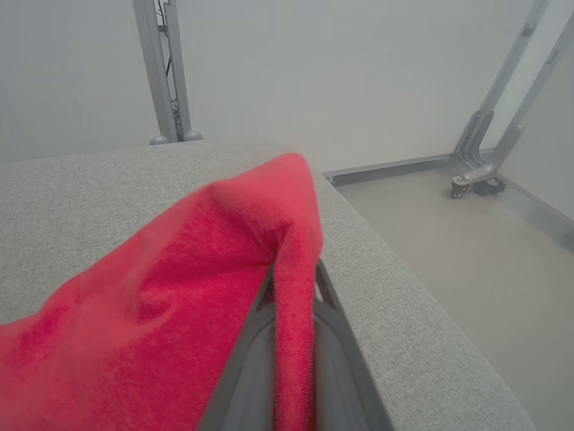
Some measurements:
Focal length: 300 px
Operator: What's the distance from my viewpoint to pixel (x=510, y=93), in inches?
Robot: approx. 36.5 in
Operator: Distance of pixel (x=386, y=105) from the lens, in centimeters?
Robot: approx. 86.4 cm
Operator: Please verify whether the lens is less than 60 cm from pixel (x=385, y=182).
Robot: no
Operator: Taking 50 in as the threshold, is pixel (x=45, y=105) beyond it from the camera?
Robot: no
